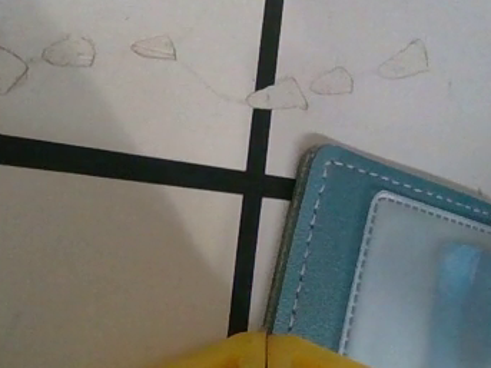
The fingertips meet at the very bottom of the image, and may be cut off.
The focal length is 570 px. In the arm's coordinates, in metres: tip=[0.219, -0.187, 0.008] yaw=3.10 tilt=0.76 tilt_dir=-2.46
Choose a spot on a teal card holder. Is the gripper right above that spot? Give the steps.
Teal card holder: at (315, 242)
Spot straight below the gripper: (251, 361)
Offset right in the image ≈ 0.011 m
Offset up in the image ≈ 0.019 m
Image right, in the arm's axes = (cos(yaw), sin(yaw)) = (cos(3.10), sin(3.10)) = (-0.999, 0.042)
Image up, in the arm's axes = (-sin(yaw), cos(yaw)) = (-0.042, -0.999)
Move = offset right × image right + offset up × image up = 0.011 × (-0.999, 0.042) + 0.019 × (-0.042, -0.999) = (-0.012, -0.019) m
Target = tip + move = (0.219, -0.187) + (-0.012, -0.019) = (0.207, -0.206) m
Length of the move = √((-0.012)² + (-0.019)²) = 0.022 m
Lined up (within 0.02 m)? 0.022 ≥ 0.02, so no
